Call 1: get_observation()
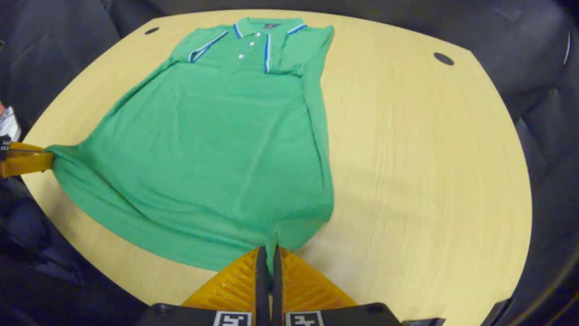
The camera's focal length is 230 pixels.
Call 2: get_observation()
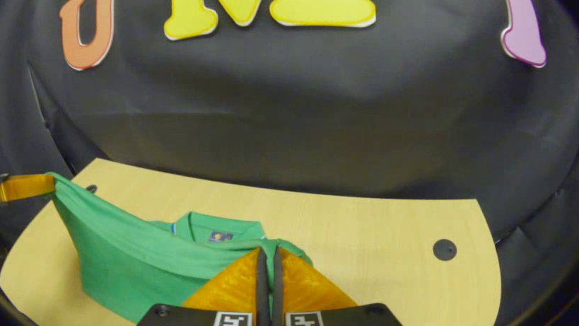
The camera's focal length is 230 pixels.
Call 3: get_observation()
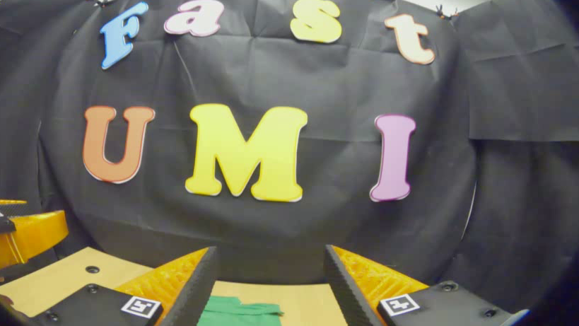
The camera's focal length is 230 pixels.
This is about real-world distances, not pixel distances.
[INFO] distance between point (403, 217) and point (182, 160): 75 cm
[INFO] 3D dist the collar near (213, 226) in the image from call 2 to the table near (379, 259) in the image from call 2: 31 cm
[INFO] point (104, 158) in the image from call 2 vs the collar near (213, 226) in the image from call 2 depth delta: 16 cm
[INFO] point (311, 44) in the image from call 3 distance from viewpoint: 70 cm
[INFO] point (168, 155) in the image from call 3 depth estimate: 63 cm
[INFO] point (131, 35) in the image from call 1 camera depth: 53 cm
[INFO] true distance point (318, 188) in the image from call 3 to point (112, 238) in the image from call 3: 74 cm
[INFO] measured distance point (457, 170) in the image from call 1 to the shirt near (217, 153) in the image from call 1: 32 cm
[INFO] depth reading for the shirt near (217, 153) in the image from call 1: 26 cm
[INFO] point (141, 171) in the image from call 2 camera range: 52 cm
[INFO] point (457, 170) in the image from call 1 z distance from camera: 25 cm
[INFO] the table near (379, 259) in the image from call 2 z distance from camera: 33 cm
